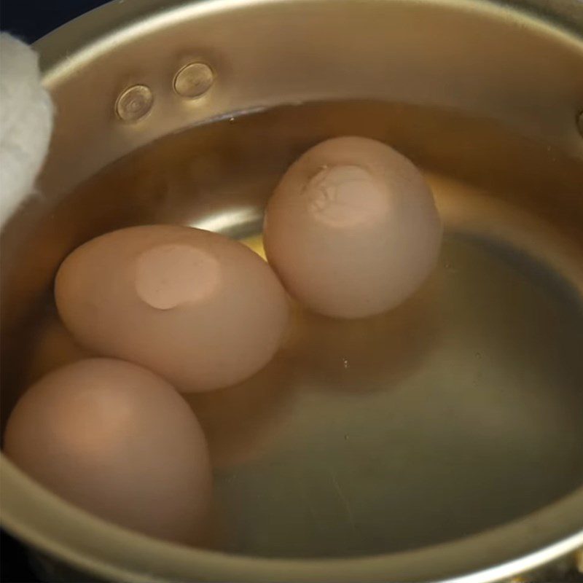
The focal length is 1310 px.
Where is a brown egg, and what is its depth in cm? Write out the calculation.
Location: (175, 304)
Edges: (57, 278), (284, 328)
Size in the image = √((284 − 57)² + (328 − 278)²) = 232 px
Physical size ≈ 5.7 cm
Depth = focal length × physical size / size in the image = 1310 × 5.7 / 232 = 32.2 cm
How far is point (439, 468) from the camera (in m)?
0.340
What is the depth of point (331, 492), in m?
0.338
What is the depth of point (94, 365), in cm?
30.7
